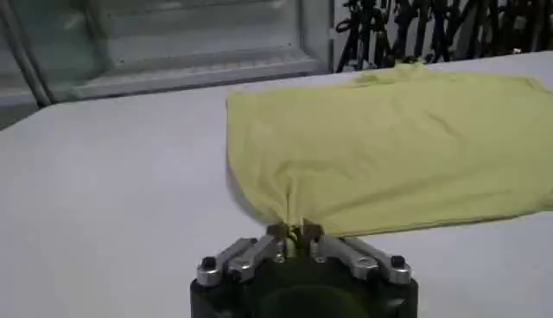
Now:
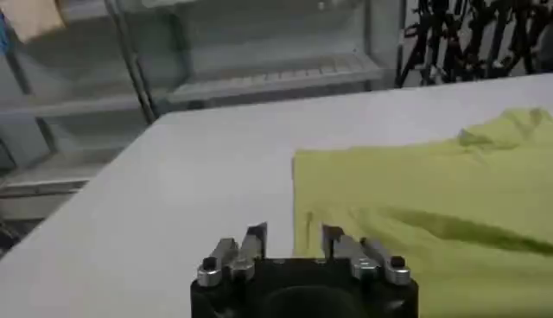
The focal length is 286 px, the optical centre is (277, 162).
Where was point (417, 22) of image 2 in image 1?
[348, 17]
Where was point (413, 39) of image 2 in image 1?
[345, 33]
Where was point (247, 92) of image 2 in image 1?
[172, 85]
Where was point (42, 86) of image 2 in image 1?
out of view
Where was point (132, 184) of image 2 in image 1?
out of view
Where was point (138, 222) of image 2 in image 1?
out of view
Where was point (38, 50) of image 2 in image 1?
out of view
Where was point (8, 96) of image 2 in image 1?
out of view
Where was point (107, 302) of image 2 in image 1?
out of view
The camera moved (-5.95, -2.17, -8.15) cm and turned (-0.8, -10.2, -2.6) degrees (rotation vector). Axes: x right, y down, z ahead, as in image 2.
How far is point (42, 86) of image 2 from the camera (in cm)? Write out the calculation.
In image 1: out of view, so can't triangulate
Estimated depth: about 156.7 cm
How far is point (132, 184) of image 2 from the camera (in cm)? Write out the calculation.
In image 1: out of view, so can't triangulate
Estimated depth: about 46.6 cm
